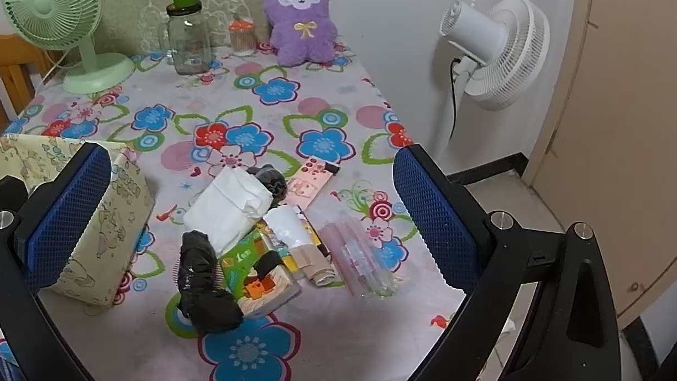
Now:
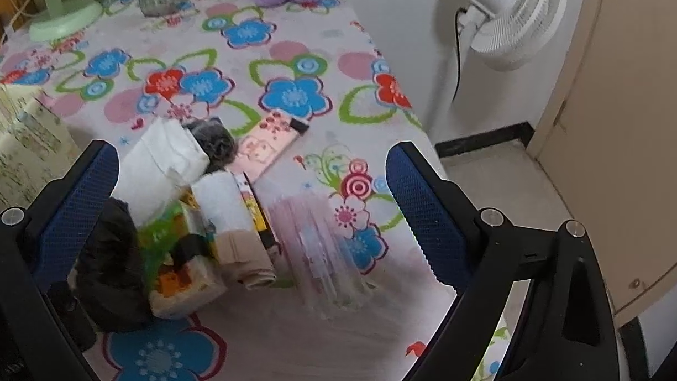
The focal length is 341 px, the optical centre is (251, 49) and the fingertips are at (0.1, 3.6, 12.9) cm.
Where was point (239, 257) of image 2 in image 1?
[310, 262]
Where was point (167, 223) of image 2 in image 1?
[249, 246]
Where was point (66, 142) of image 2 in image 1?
[143, 188]
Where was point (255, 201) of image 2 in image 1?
[309, 225]
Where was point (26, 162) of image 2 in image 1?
[119, 207]
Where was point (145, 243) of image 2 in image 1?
[229, 263]
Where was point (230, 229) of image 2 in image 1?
[299, 244]
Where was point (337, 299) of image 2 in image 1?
[378, 289]
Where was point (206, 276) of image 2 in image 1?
[287, 278]
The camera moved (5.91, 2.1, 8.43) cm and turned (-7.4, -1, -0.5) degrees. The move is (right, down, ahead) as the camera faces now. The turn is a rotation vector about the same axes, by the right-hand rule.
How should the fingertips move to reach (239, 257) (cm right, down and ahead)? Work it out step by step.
Same point in image 1: (310, 262)
Lens distortion: too large to triangulate
Depth by eye: about 17.5 cm
Right of the camera: about -0.7 cm
Down from the camera: about 12.4 cm
From the fingertips = (right, down, depth) - fingertips = (-0.7, 12.4, 17.5) - (0.1, 3.6, 12.9) = (-0.8, 8.8, 4.6) cm
Between the fingers? no
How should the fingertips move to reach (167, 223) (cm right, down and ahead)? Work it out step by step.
Same point in image 1: (249, 246)
Lens distortion: too large to triangulate
Depth by eye: about 21.0 cm
Right of the camera: about -5.9 cm
Down from the camera: about 12.1 cm
From the fingertips = (right, down, depth) - fingertips = (-5.9, 12.1, 21.0) - (0.1, 3.6, 12.9) = (-6.0, 8.5, 8.1) cm
Between the fingers? no
